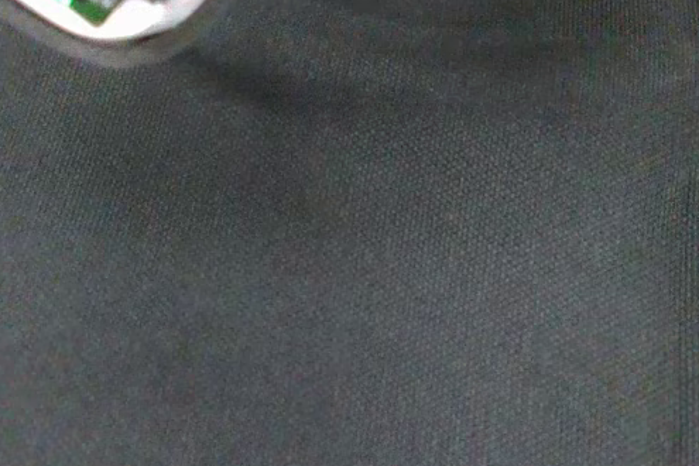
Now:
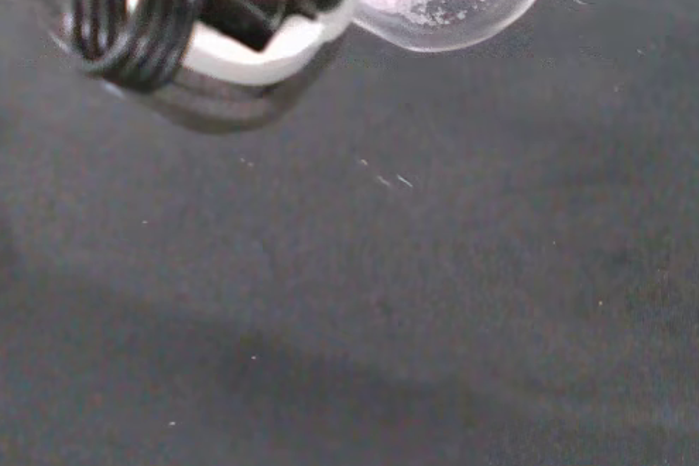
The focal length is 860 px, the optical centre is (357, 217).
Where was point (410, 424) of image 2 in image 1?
[175, 123]
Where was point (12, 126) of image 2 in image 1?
out of view
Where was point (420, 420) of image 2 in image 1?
[191, 116]
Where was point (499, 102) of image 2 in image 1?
out of view
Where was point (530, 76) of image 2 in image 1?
out of view
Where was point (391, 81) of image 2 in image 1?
out of view
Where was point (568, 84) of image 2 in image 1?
out of view
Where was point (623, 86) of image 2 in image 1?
out of view
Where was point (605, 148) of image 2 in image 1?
out of view
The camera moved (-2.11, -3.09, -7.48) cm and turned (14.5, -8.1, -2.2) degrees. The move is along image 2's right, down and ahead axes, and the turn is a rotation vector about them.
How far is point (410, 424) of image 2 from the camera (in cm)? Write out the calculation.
Same point in image 1: (175, 123)
Lens distortion: small
Without the rotation = (175, 123) rotated by (-14.5, 8.1, 2.2) degrees = (299, 337)
Parallax in x = 299 - 410 = -111 px
Pixels from centre = 299 - 357 = -58 px
Depth = (focal length × move right - pixels from centre × move ahead) / parallax = (860 × (-2.11) - (-58) × (-7.48)) / (-111) = (-1814.6 - 433.84) / (-111) = -2248.44 / (-111) = 20.3 cm
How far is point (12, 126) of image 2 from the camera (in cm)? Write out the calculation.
Same point in image 1: out of view, so can't triangulate
Estimated depth ≈ 27.3 cm
